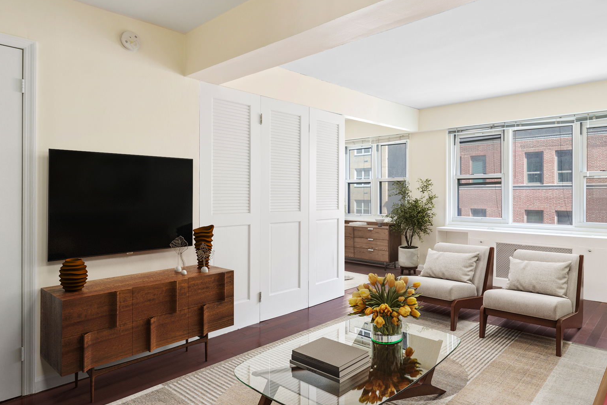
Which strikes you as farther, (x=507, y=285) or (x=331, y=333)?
(x=507, y=285)

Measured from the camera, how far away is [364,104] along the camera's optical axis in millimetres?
5514

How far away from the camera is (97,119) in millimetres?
3184

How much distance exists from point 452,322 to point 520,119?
3.13 metres

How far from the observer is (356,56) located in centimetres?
400

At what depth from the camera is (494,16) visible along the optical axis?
295cm

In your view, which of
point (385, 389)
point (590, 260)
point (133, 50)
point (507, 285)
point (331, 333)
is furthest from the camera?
point (590, 260)

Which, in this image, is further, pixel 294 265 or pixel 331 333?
pixel 294 265

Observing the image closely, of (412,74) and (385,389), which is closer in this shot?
(385,389)

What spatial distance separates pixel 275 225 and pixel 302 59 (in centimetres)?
172

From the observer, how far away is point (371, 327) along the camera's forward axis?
2.90 metres

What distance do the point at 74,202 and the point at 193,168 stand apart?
3.15 feet

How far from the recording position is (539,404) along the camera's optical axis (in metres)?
2.47

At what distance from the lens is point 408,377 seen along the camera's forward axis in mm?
2112

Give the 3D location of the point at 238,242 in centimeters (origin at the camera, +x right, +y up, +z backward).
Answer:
(-60, -37, -407)

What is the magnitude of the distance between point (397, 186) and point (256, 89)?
3572 mm

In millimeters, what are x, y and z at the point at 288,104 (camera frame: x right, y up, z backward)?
(-142, 1064, -4505)

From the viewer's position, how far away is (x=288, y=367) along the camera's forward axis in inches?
91.5

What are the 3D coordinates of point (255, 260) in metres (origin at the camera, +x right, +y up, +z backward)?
(-0.45, -0.56, -4.20)

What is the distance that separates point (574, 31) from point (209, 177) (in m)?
3.34

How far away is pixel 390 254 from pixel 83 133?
4899 mm

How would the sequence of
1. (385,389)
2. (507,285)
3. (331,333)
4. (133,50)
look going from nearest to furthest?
(385,389), (331,333), (133,50), (507,285)

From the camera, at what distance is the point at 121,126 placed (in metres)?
3.31
